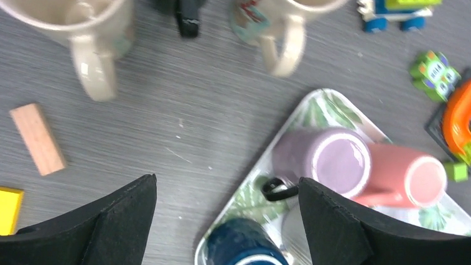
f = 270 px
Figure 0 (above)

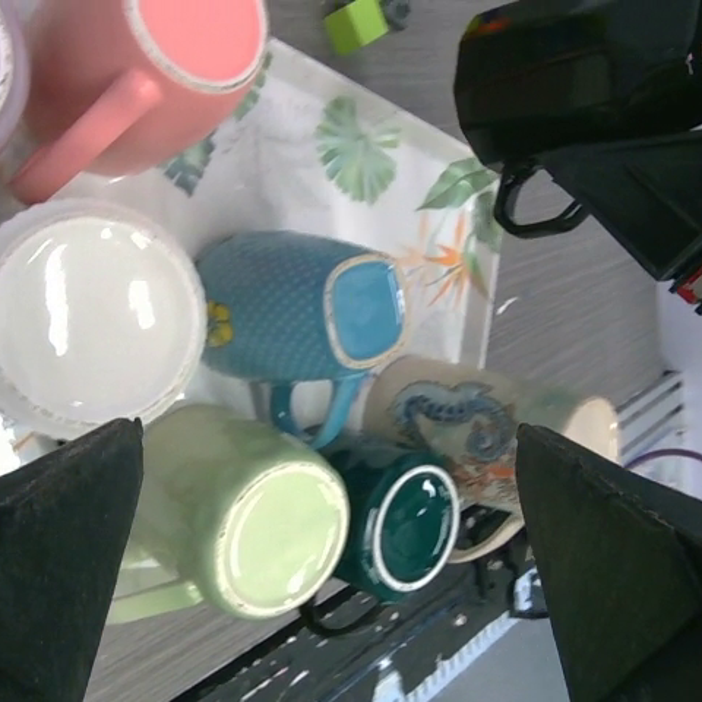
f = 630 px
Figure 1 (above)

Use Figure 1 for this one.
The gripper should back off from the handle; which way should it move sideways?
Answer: right
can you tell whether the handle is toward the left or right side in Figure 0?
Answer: left
